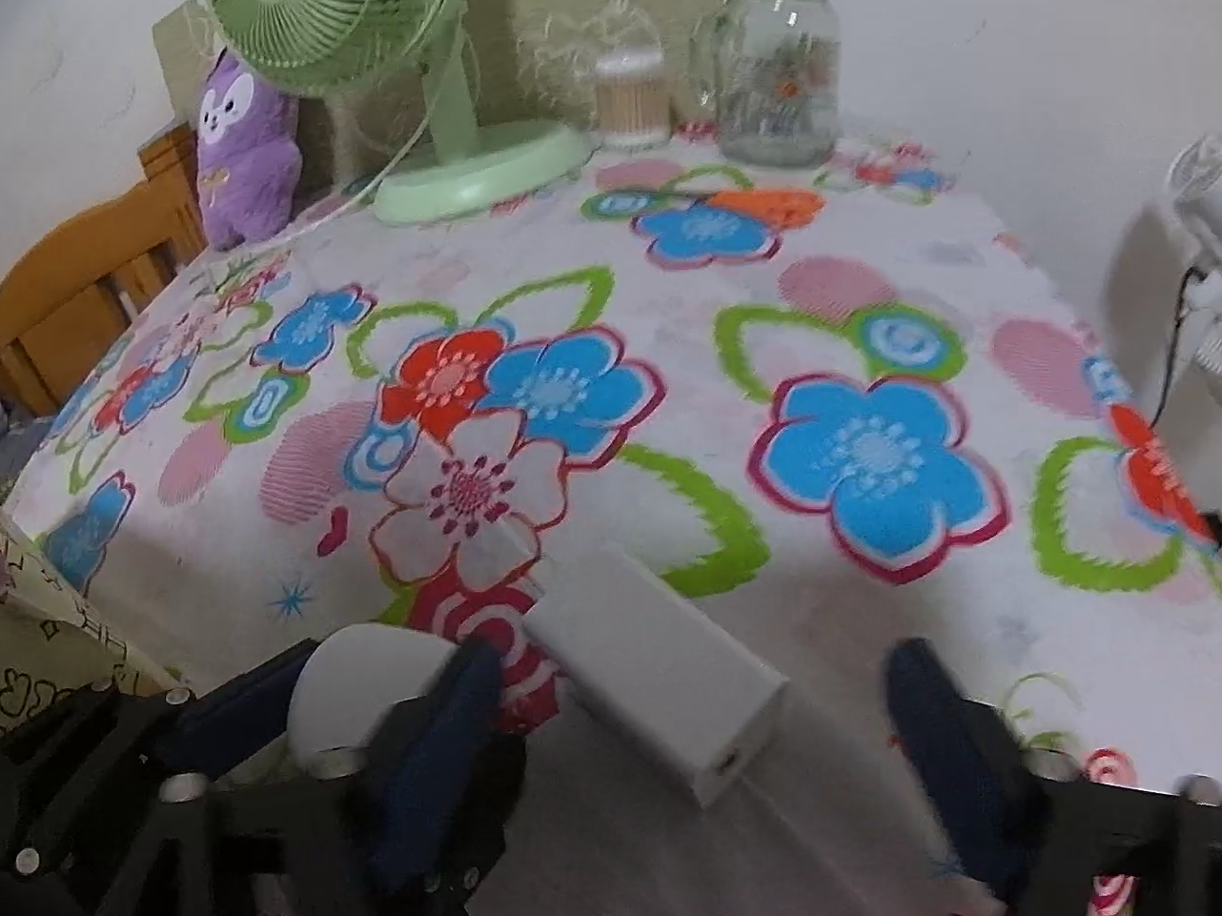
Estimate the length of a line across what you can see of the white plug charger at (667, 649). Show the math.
Physical span: about 2.5 cm
Edge pixels: (609, 717), (701, 611)
Apparent span = sqrt((701 - 609)^2 + (717 - 611)^2) = 140 px
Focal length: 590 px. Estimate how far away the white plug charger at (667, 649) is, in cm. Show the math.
Distance = focal length * physical span / apparent span = 590 * 2.5 / 140 = 10.5 cm
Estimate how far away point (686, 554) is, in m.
0.158
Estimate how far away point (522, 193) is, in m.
0.343
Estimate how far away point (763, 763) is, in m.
0.120
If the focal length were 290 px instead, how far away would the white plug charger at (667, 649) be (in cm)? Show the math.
Distance = focal length * physical span / apparent span = 290 * 2.5 / 140 = 5.2 cm
